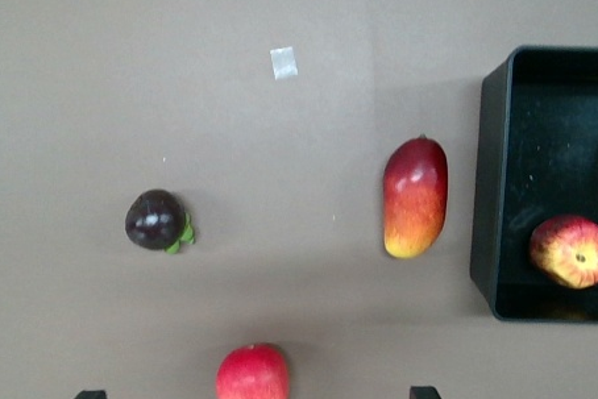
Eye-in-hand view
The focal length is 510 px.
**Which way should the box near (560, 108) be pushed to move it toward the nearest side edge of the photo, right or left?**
right

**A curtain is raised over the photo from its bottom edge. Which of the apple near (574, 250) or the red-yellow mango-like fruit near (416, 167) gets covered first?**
the apple

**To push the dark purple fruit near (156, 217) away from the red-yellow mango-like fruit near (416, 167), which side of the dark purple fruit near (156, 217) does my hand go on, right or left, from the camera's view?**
right

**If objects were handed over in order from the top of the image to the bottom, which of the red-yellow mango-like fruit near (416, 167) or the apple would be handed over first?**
the red-yellow mango-like fruit

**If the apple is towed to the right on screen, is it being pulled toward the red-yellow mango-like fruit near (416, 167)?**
no

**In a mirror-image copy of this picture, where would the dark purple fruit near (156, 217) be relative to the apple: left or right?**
right

